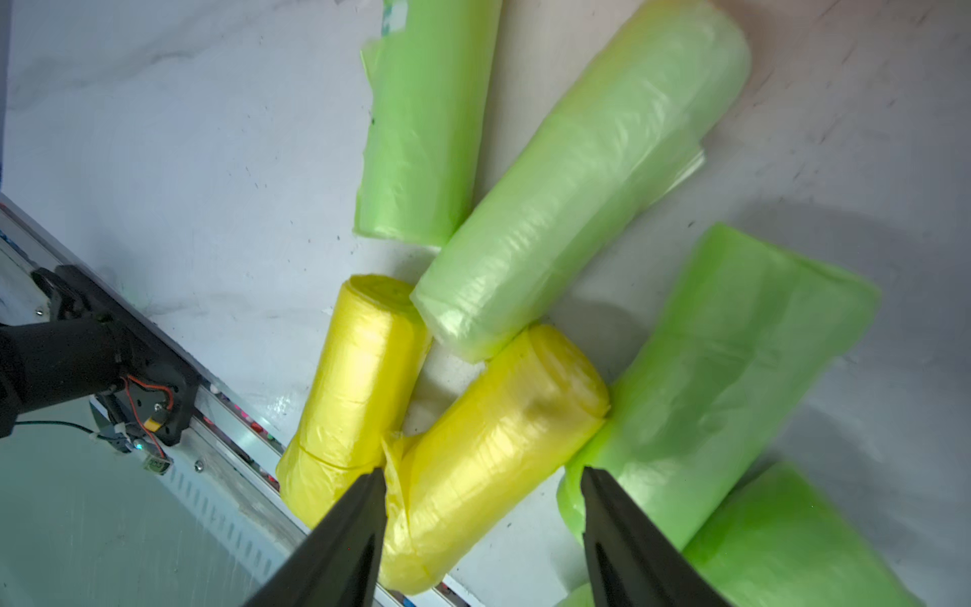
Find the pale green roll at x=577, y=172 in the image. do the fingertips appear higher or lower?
Lower.

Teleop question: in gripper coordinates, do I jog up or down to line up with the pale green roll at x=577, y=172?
Up.

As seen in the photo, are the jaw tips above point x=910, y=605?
Yes.

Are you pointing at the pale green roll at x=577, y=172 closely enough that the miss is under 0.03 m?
No.

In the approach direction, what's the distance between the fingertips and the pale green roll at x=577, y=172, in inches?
2.5 in.

